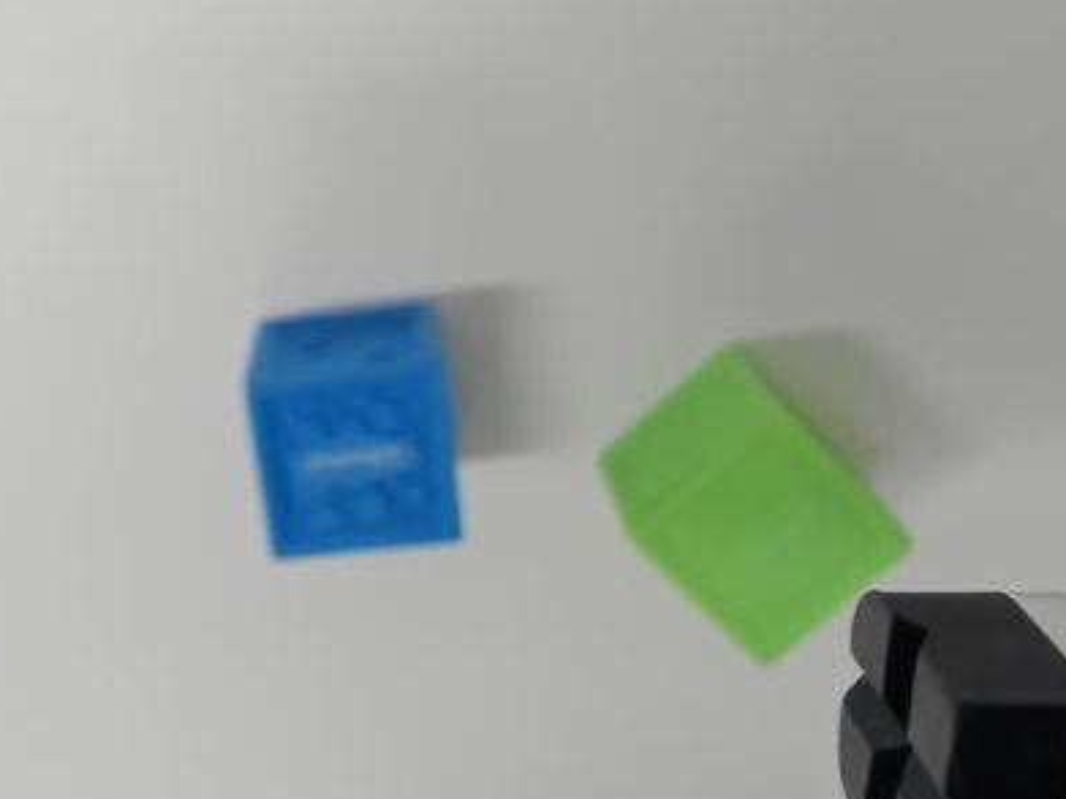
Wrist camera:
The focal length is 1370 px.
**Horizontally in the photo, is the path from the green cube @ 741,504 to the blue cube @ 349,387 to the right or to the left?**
Left.

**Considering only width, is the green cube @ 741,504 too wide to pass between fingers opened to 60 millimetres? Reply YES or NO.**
YES.

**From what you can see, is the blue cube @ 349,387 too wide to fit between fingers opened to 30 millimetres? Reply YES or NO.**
YES.

